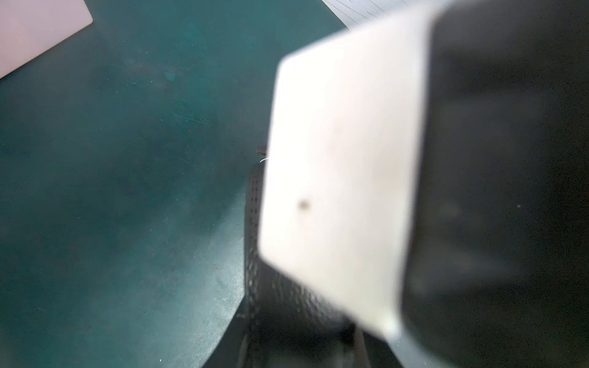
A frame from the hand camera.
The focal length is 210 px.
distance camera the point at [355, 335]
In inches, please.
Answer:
approximately 2.8 inches
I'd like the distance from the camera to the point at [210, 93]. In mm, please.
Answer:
approximately 317 millimetres
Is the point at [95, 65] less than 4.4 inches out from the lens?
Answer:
no
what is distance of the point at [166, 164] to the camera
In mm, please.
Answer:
approximately 273 millimetres
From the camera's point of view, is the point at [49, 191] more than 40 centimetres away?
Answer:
no
